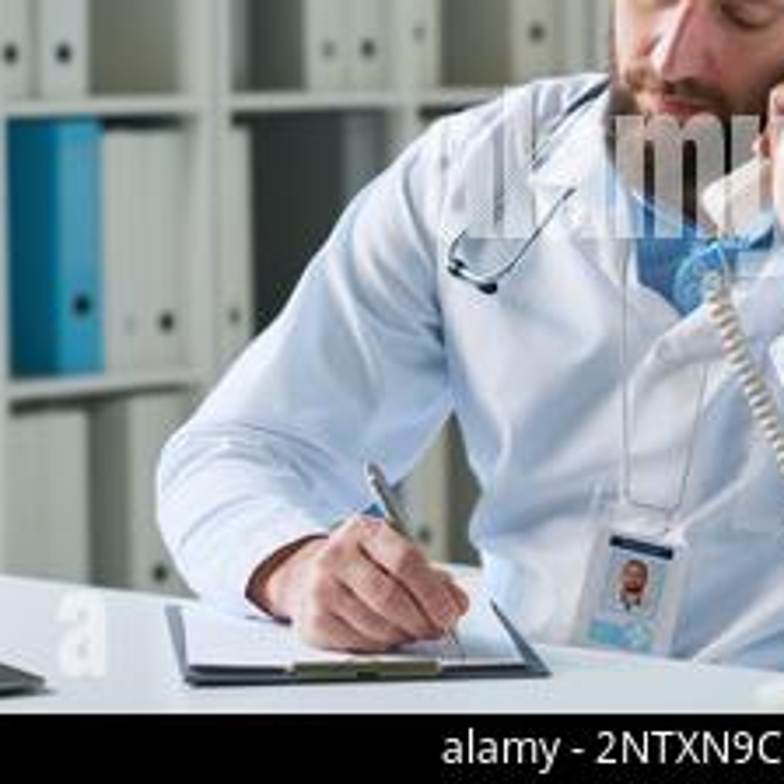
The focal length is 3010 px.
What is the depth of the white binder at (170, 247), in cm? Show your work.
Edges: (167, 129), (167, 364)
Physical size ≈ 32.3 cm
Apparent size = 364 − 129 = 235 px
Depth = focal length × physical size / apparent size = 3010 × 32.3 / 235 = 413.7 cm
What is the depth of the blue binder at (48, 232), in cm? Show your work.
Edges: (52, 120), (57, 375)
Physical size ≈ 34.0 cm
Apparent size = √((57 − 52)² + (375 − 120)²) = 255 px
Depth = focal length × physical size / apparent size = 3010 × 34.0 / 255 = 401.3 cm
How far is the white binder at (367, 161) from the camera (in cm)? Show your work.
Edges: (350, 113), (350, 200)
Physical size ≈ 12.8 cm
Apparent size = 200 − 113 = 87 px
Depth = focal length × physical size / apparent size = 3010 × 12.8 / 87 = 442.9 cm
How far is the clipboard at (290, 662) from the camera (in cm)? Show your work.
Edges: (171, 646), (529, 646)
Physical size ≈ 21.8 cm
Apparent size = 529 − 171 = 358 px
Depth = focal length × physical size / apparent size = 3010 × 21.8 / 358 = 183.3 cm
